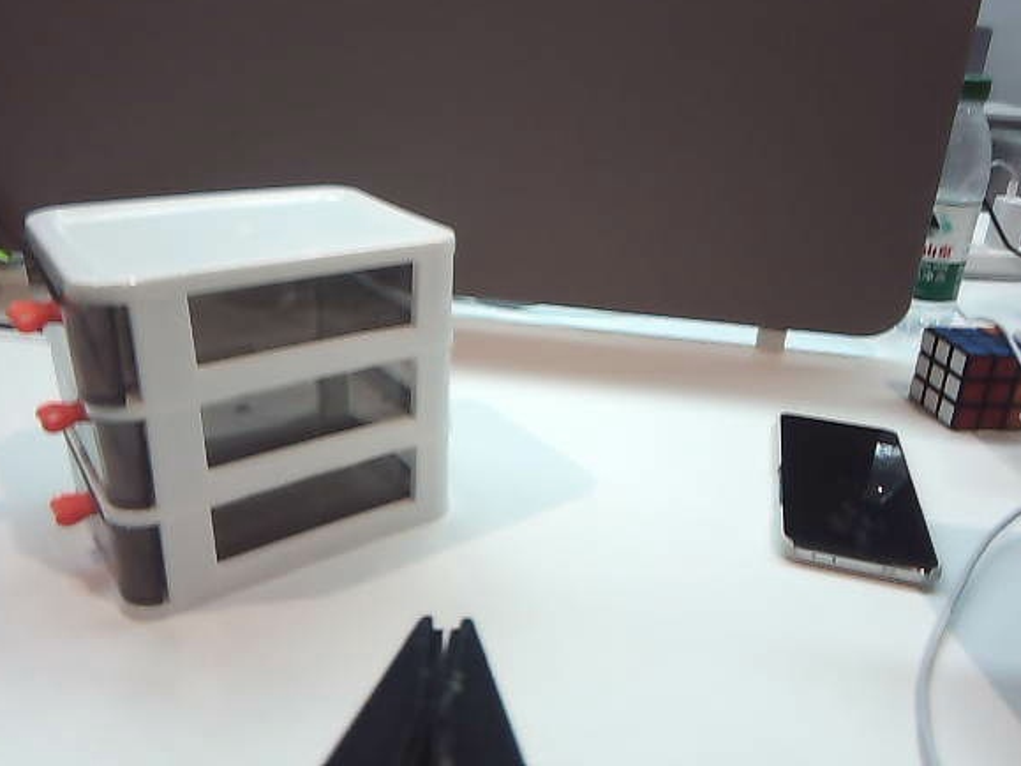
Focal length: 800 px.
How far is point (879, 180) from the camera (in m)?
0.60
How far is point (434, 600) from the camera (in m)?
0.37
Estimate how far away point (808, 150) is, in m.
0.60
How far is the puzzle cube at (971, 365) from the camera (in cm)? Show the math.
Actual size ≈ 7.1 cm
Edges: (971, 327), (971, 429)
Size in pixels = 429 − 327 = 102 px
Distance = focal length × actual size ÷ size in pixels = 800 × 7.1 ÷ 102 = 55.7 cm
